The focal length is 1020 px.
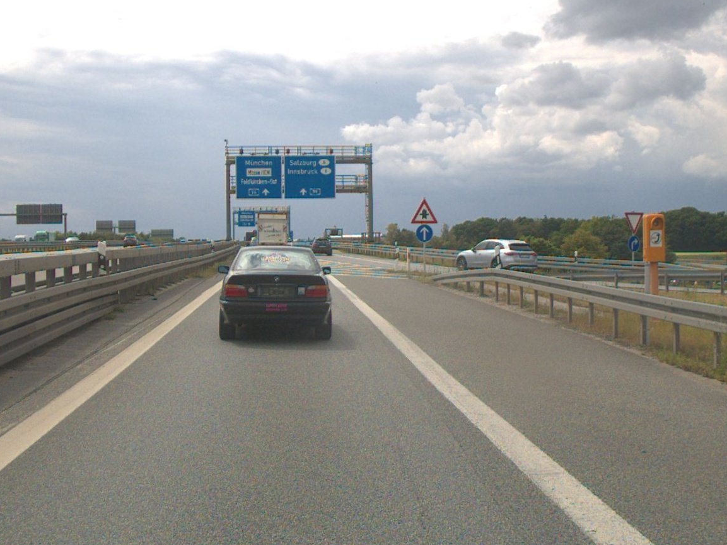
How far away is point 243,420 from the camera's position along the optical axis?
841 cm

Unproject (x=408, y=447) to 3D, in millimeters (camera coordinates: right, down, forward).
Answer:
(323, 1215, 7530)

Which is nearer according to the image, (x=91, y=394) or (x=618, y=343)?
(x=91, y=394)

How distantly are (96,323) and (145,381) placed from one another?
6.97 m

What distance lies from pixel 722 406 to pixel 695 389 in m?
1.02

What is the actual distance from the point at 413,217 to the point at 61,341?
30.3m

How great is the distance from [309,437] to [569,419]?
233 centimetres

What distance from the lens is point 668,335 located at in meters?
15.9

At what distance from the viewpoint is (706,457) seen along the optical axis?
7.28 m

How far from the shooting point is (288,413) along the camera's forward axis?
28.7 ft

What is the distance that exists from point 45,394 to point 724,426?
6089mm

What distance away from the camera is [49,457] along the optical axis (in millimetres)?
7136

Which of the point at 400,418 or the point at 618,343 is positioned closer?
the point at 400,418

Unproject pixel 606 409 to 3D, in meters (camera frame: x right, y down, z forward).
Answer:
(2.16, 1.16, 9.25)

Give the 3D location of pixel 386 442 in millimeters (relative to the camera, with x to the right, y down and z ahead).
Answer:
(171, 1212, 7686)

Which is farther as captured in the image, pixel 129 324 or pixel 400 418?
pixel 129 324

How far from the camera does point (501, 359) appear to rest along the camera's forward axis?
509 inches

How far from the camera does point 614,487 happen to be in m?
6.31

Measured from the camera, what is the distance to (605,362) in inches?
506

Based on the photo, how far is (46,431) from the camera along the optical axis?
784cm

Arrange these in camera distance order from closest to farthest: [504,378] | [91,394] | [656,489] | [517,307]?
[656,489], [91,394], [504,378], [517,307]

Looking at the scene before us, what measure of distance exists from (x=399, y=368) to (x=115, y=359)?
3.52m

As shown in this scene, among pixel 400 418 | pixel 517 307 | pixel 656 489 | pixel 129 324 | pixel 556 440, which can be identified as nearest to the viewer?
pixel 656 489
